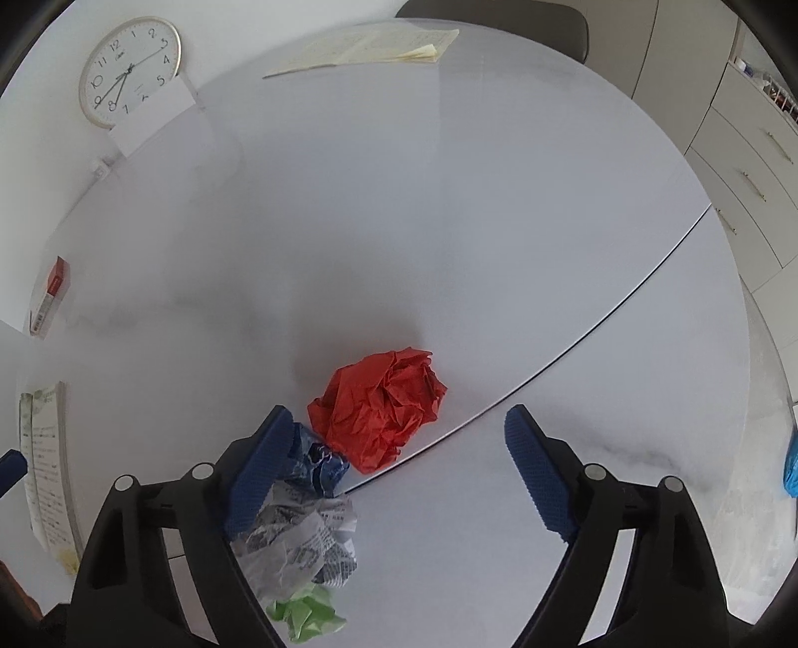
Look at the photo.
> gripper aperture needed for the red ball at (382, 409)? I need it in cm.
Roughly 4.3 centimeters.
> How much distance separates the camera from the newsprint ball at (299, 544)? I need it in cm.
9.8 centimeters, roughly.
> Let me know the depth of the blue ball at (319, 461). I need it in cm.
The camera is 13.2 centimeters from the blue ball at (319, 461).
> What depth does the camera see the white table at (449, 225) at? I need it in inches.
7.7 inches.
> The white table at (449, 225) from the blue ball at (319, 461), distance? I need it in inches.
roughly 6.4 inches
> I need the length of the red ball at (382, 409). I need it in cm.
It's 6.6 centimeters long.
